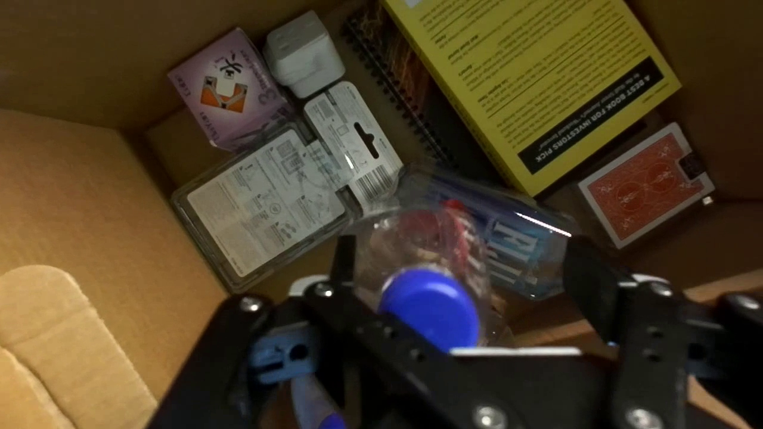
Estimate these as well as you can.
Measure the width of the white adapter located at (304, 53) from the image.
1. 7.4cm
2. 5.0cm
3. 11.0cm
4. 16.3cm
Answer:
2
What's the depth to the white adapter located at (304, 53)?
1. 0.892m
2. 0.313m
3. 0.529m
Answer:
2
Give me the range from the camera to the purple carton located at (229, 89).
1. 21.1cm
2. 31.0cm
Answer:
2
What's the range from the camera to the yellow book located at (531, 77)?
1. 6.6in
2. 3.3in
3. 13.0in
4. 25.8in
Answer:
3
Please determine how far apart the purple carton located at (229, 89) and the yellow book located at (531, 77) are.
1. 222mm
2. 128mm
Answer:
1
